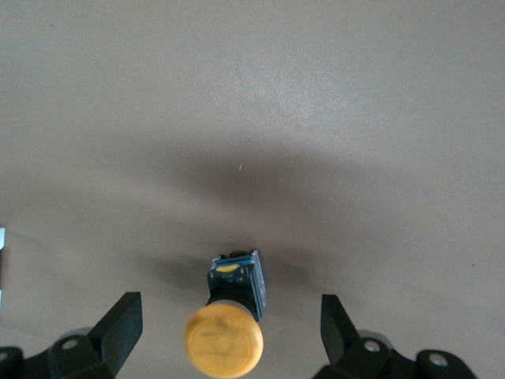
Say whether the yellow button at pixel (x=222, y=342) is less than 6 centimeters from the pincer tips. Yes.
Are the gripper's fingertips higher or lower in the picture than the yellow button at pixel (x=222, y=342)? Higher.
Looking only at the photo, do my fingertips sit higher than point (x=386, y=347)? Yes.
